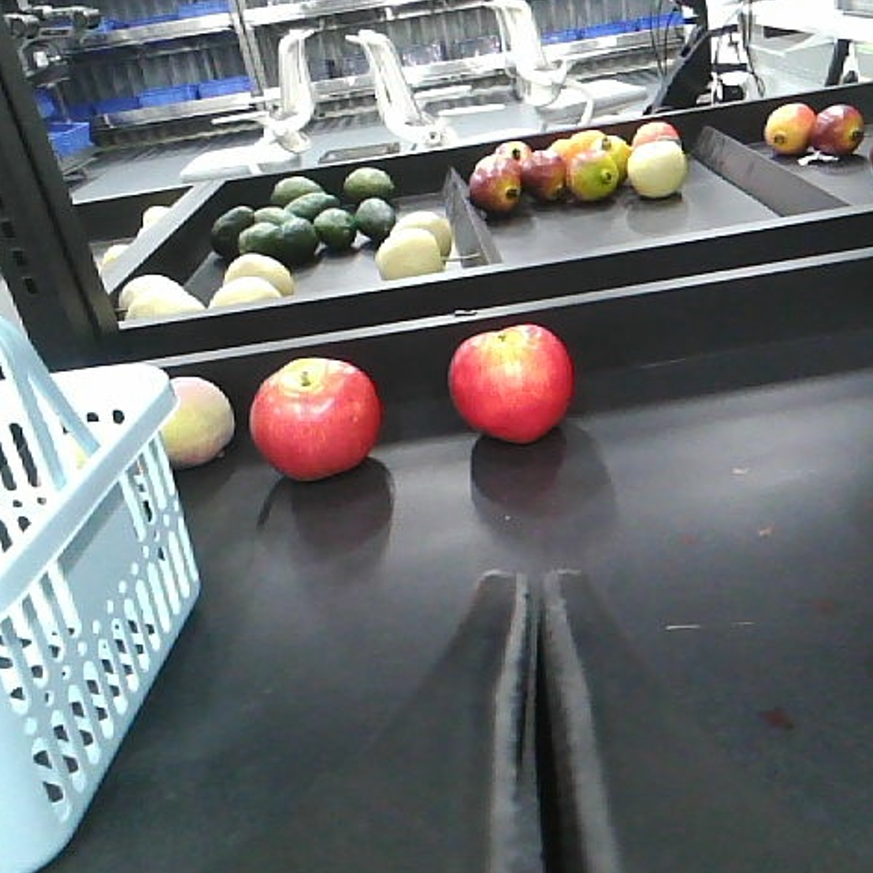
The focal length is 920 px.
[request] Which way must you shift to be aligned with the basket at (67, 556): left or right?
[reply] left
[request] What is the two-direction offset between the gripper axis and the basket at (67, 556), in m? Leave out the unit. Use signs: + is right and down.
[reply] -0.214, 0.149
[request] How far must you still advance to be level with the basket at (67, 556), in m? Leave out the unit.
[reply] 0.285
